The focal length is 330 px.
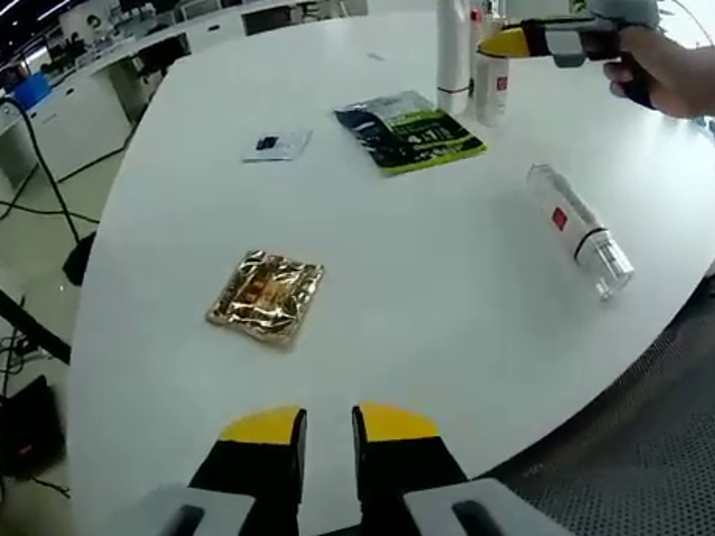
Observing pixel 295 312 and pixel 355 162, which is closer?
pixel 295 312

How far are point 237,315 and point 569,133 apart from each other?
423mm

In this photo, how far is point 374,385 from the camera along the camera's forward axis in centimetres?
17.0

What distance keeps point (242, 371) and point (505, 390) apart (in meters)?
0.150

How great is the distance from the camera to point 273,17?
89.09 inches

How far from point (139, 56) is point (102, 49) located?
1.714m

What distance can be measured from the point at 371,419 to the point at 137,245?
26.2 cm

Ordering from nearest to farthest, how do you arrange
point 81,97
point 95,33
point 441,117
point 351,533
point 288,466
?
point 288,466 < point 351,533 < point 441,117 < point 81,97 < point 95,33

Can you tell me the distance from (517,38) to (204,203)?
0.319m

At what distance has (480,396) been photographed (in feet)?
0.529

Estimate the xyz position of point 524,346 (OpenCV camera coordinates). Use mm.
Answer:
(101, 47, 176)

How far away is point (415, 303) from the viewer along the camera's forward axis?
20.1 cm

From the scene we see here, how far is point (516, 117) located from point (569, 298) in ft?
0.873

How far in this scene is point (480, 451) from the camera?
142 millimetres

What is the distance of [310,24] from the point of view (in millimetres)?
827

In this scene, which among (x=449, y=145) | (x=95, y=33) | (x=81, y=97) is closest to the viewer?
(x=449, y=145)

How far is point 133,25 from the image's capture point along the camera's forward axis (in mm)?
3059

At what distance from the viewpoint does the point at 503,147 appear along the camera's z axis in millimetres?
305

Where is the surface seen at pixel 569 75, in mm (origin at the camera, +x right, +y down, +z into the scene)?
(457, -389, 493)

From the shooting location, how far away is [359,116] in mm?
349

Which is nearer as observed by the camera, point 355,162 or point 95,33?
point 355,162

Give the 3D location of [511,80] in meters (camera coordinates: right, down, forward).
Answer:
(0.265, -0.305, 0.439)

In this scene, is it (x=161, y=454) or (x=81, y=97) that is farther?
(x=81, y=97)
